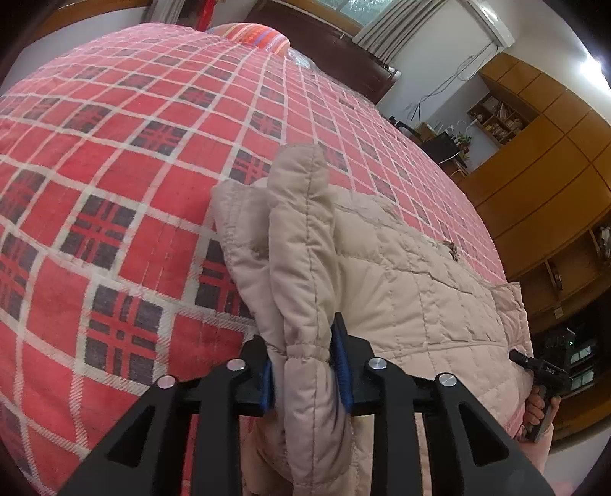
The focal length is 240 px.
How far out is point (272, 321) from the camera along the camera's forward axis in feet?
0.318

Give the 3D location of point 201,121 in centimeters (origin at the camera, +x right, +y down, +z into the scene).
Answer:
(-9.9, -13.1, 18.0)

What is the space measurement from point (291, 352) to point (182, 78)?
0.319 m

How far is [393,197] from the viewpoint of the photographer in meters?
0.318

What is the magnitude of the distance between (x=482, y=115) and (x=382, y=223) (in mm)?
3480

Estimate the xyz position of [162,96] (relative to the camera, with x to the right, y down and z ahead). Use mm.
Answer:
(-148, -170, 167)

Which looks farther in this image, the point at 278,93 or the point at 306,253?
the point at 278,93

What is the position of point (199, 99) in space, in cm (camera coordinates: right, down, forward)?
(-11.5, -17.5, 19.3)

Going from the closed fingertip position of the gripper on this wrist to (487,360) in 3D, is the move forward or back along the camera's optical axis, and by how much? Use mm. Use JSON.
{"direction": "forward", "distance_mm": 41}

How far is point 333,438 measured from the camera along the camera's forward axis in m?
0.070

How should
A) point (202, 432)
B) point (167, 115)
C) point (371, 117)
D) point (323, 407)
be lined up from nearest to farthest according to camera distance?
1. point (202, 432)
2. point (323, 407)
3. point (167, 115)
4. point (371, 117)

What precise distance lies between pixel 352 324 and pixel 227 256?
7.9 cm

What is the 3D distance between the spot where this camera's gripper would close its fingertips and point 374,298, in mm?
48

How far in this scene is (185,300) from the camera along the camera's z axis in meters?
0.112

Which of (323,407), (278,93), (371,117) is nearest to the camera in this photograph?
(323,407)

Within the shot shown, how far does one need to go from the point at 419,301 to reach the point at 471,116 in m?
3.575

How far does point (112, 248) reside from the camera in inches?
3.84

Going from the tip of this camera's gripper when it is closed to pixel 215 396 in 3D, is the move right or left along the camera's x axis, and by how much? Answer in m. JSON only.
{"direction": "left", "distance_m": 0.028}

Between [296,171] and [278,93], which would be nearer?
[296,171]

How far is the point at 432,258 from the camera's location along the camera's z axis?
20.2 centimetres

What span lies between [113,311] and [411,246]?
219 mm

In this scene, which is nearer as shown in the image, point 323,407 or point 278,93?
point 323,407

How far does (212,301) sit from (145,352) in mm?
47

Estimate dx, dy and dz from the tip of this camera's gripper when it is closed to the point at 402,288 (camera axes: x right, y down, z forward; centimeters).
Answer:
(7.1, -1.4, 2.9)

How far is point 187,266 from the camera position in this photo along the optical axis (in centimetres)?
12.1

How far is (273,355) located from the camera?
3.49 inches

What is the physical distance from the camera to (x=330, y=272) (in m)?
0.108
